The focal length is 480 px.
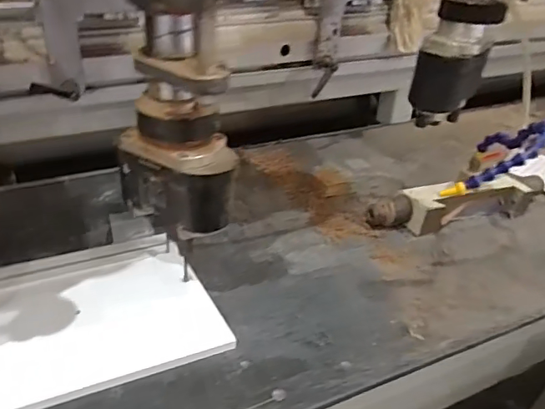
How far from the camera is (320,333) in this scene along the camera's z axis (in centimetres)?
52.7

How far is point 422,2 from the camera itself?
37.84 inches

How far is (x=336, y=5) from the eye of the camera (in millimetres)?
846

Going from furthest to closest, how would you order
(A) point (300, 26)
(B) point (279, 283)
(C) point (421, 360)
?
(A) point (300, 26), (B) point (279, 283), (C) point (421, 360)

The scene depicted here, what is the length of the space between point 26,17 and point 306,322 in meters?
0.567

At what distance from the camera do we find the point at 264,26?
85.3cm

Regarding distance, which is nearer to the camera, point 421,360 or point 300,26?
point 421,360

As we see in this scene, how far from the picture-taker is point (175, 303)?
53.4 cm

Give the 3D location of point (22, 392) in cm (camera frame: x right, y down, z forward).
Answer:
(-23.3, 17.5, 41.1)

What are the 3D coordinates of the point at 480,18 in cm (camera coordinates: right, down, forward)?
(26.2, -23.6, 68.1)

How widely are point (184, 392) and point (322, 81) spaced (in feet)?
1.982

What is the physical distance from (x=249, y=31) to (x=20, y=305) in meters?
0.587

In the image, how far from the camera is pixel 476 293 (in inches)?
24.47

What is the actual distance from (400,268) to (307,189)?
0.222m

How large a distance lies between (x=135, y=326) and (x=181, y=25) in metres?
0.306

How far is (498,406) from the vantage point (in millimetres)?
1073

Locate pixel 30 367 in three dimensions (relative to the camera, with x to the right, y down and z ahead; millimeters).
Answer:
(-237, 159, 435)

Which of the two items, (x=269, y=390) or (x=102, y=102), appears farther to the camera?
(x=102, y=102)

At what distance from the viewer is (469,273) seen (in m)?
0.645

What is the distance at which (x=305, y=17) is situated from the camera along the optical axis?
2.823ft

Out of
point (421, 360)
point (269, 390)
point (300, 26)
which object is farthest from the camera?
point (300, 26)

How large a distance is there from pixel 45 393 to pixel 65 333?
0.075 metres

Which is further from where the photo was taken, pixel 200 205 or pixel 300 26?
pixel 300 26
